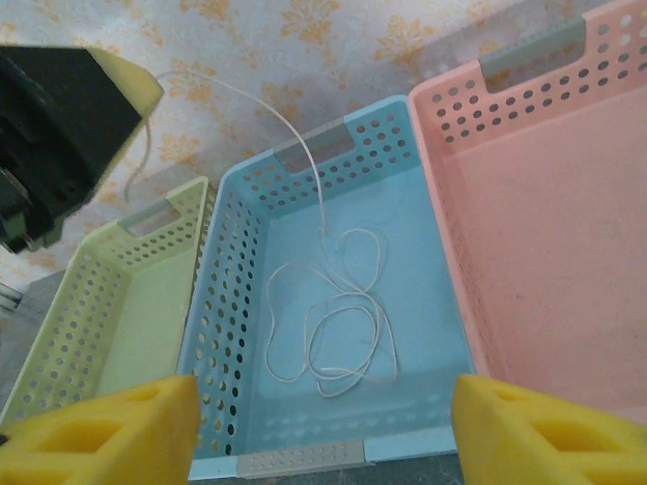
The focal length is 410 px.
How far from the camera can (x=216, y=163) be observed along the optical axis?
509 mm

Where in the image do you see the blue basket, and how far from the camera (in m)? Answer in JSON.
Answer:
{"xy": [225, 307], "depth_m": 0.364}

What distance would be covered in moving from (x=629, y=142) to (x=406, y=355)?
247 mm

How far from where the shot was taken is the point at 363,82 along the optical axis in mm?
425

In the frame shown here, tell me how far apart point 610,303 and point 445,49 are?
27.6 centimetres

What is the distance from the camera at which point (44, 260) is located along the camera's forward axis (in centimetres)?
66.5

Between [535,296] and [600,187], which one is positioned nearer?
[535,296]

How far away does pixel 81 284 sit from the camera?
486 mm

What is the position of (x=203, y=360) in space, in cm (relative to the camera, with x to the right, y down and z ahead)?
(-9.4, 9.3, 31.9)

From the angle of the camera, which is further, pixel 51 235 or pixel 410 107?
pixel 410 107

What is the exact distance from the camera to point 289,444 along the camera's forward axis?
31.2 cm

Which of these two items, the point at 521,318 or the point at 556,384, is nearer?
the point at 556,384

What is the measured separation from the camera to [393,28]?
0.383 metres

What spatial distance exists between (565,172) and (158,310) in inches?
17.76

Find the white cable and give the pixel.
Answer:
[376,329]

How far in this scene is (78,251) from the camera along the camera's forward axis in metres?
0.500

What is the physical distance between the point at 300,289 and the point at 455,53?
281 millimetres

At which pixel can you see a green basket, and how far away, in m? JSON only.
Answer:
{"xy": [123, 307], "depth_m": 0.524}

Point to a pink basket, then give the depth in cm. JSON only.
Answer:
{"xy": [527, 254], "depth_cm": 30.8}

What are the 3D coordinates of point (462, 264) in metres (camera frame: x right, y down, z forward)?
(0.092, 0.015, 0.267)

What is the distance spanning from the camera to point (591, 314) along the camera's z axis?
0.865 feet
